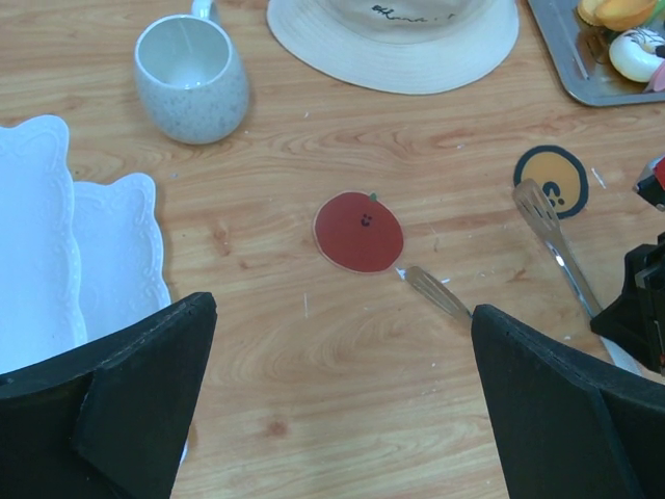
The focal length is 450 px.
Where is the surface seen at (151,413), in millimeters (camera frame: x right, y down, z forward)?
(-41, 37, 103)

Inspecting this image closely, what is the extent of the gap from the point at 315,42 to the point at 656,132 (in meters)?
0.405

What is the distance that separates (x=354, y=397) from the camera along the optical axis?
0.372 meters

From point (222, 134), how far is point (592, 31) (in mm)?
479

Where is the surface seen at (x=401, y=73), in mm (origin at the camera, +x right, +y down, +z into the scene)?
(76, -193, 489)

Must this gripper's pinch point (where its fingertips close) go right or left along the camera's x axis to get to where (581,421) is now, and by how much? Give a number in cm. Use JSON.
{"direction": "right", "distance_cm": 4.1}

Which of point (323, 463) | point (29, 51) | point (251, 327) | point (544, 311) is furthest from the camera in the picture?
point (29, 51)

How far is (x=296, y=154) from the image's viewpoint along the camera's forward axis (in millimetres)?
447

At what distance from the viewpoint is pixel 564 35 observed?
543mm

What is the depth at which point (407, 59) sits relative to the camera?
492mm

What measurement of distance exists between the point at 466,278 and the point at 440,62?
24.7 centimetres

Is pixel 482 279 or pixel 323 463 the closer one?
pixel 323 463

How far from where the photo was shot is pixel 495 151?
473 millimetres

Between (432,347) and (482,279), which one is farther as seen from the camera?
(482,279)

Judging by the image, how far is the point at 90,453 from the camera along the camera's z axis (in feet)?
0.258

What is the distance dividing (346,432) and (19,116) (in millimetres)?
419

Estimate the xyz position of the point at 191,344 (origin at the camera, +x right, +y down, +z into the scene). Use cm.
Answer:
(-4.0, 2.7, 12.8)

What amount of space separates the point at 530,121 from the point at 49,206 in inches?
19.29

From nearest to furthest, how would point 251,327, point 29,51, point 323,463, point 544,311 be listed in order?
point 323,463 → point 251,327 → point 544,311 → point 29,51

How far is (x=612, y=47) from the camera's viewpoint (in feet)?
1.711

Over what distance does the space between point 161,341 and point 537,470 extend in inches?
3.56

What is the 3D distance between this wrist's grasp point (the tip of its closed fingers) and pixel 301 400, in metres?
0.244

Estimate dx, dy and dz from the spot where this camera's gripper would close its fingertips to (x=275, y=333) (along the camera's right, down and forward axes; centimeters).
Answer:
(-5.2, 5.1, 23.5)

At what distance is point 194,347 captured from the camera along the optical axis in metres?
0.131

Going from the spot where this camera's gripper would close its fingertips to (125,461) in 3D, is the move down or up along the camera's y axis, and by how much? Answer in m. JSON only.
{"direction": "down", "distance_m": 0.023}

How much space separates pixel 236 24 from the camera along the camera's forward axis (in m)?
0.496

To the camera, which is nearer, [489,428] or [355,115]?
[489,428]
